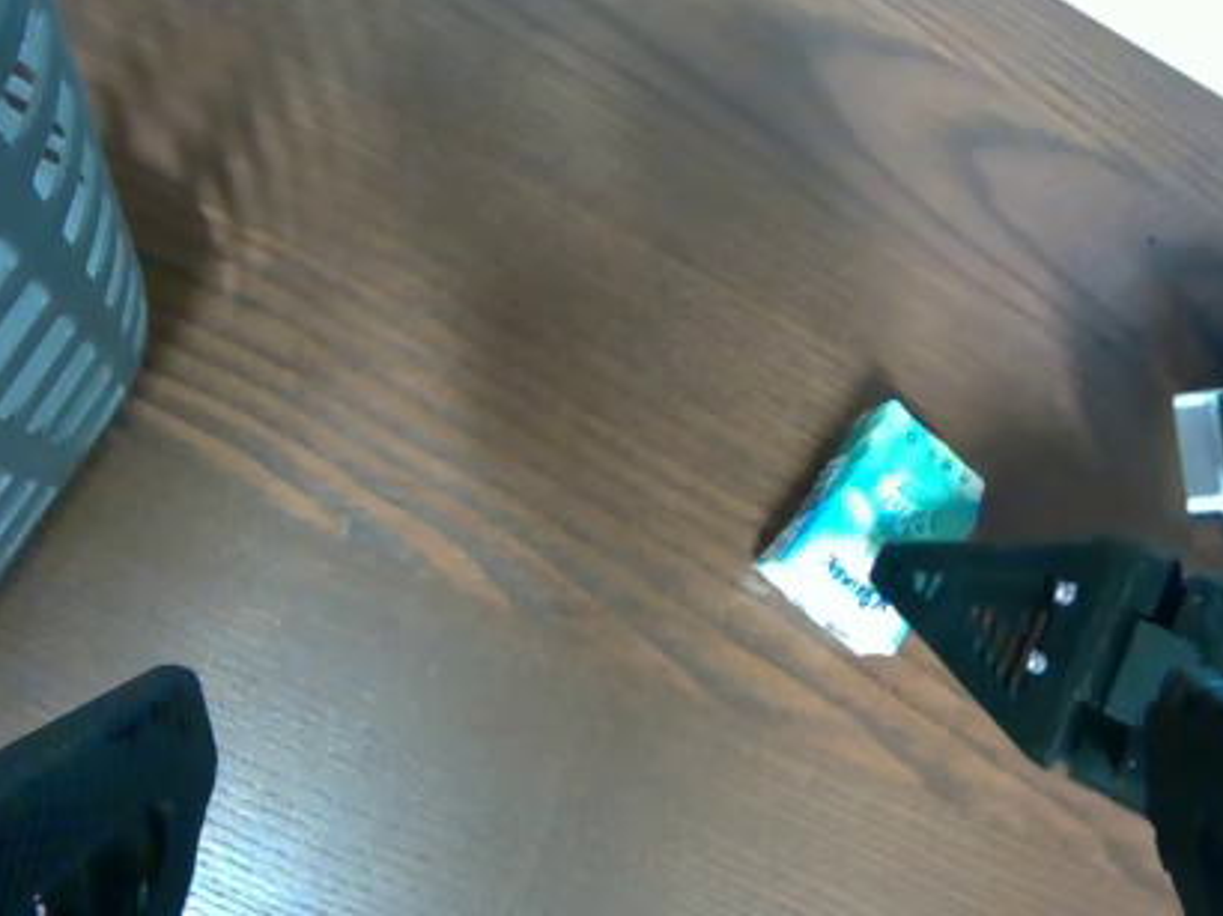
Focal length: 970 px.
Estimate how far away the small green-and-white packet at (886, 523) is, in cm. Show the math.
Actual span ~ 7.6 cm
Edges: (815, 621), (944, 446)
Span in the image = sqrt((944 - 815)**2 + (621 - 446)**2) = 217 px
Distance = focal length * actual span / span in the image = 970 * 7.6 / 217 = 34.0 cm
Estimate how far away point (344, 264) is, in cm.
33.8
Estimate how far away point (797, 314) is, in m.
0.378
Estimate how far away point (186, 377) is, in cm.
31.5
